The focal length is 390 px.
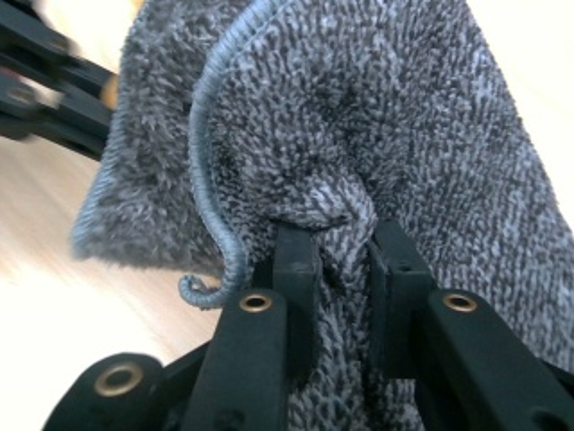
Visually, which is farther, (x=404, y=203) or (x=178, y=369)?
(x=404, y=203)

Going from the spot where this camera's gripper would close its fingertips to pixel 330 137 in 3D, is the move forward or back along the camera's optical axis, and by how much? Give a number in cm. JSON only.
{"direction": "back", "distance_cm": 2.4}

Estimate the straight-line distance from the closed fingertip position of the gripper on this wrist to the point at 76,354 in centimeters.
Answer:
14.5

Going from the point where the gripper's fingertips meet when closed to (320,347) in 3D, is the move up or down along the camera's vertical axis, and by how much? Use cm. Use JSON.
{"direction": "down", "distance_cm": 2.0}

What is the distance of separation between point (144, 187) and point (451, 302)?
0.08 metres

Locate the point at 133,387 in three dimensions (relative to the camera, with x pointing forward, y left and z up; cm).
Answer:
(5.7, 2.2, -2.5)

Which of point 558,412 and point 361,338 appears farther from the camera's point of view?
point 361,338

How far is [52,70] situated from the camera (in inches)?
6.49

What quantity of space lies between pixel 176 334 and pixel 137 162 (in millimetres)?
116

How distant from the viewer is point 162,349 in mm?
186

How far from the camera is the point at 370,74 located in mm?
84

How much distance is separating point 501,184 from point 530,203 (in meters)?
0.01

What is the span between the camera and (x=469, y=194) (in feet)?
0.34

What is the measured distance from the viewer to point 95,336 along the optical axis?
0.19 m

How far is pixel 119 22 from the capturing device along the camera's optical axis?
0.27 meters

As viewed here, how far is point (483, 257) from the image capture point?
0.10 meters

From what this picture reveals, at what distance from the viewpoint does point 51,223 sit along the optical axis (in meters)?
0.21

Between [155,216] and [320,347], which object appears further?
[155,216]

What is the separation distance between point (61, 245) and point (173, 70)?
0.511ft

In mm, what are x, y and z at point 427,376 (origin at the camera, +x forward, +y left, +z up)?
(69, -25, -29)

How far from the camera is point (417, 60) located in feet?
0.29

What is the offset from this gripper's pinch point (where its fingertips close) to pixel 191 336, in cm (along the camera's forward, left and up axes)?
(7.7, 5.9, -5.2)

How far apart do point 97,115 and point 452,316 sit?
0.15 metres

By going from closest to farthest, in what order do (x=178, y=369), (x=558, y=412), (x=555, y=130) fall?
(x=558, y=412) < (x=178, y=369) < (x=555, y=130)

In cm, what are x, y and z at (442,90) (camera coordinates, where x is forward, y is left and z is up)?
(9.3, -3.8, 3.0)

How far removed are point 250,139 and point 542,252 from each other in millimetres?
84

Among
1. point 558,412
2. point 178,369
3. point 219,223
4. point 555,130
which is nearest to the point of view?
point 558,412
